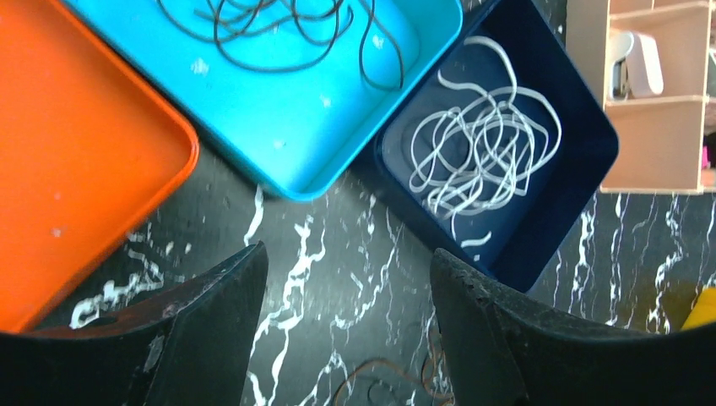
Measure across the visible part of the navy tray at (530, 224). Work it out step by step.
True span ~ 19.4 cm
Edges: (426, 245), (569, 59)
Span in pixels = sqrt((569 - 426)**2 + (245 - 59)**2) = 235 px
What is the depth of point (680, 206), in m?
0.465
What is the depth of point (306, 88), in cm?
27.3
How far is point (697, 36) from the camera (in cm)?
31.9
